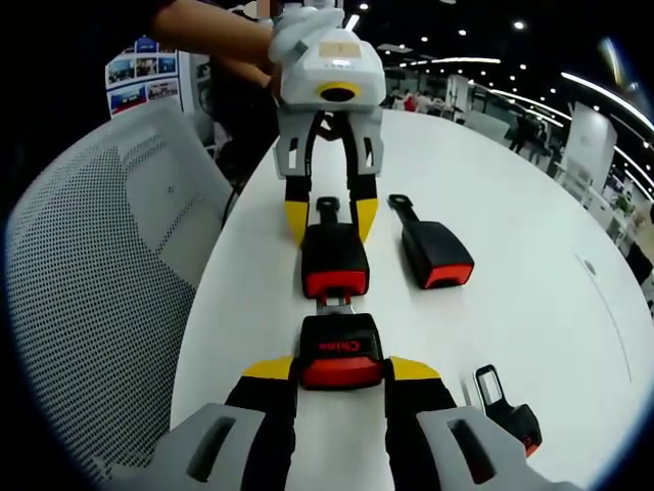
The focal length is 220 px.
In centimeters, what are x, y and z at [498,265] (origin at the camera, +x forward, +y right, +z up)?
(20.0, 19.1, -1.5)

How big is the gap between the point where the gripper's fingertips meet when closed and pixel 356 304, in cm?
5.1

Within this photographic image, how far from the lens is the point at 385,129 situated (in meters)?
0.670

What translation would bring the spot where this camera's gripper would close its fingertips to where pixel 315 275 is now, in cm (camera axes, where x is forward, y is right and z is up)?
(2.7, -1.7, 4.5)

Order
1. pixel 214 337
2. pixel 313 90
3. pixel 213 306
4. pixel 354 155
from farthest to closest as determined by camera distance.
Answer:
pixel 354 155 > pixel 213 306 > pixel 214 337 > pixel 313 90

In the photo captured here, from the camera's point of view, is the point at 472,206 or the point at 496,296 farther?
the point at 472,206

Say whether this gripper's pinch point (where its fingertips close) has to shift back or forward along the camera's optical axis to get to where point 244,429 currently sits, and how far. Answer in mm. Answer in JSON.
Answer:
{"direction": "back", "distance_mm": 81}

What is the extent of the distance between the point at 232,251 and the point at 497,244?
0.322m

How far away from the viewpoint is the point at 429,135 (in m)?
0.664

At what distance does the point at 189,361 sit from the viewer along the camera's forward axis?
0.124m

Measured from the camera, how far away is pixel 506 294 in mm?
170

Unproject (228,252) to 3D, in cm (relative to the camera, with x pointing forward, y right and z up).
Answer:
(21.2, -11.3, 0.1)

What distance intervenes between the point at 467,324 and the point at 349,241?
125mm

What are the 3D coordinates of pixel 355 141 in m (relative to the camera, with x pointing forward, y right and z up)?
(0.174, 0.019, 0.099)

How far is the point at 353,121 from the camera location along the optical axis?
16.6cm

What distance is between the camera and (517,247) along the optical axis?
22.4 cm

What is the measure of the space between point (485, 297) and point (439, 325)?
0.218 feet

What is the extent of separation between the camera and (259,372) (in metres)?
0.081

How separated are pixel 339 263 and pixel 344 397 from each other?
0.095 metres

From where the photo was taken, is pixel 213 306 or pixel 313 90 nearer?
pixel 313 90

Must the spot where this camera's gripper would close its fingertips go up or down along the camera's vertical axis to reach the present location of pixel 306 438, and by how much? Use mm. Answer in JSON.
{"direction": "down", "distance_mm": 51}

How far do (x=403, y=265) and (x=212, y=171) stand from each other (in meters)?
0.275

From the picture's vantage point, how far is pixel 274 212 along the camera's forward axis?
0.869ft

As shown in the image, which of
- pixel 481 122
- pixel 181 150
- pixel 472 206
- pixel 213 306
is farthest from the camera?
pixel 481 122

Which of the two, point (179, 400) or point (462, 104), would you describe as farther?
point (462, 104)

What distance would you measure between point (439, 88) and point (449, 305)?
6246 millimetres

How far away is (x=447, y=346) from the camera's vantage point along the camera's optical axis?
0.139 m
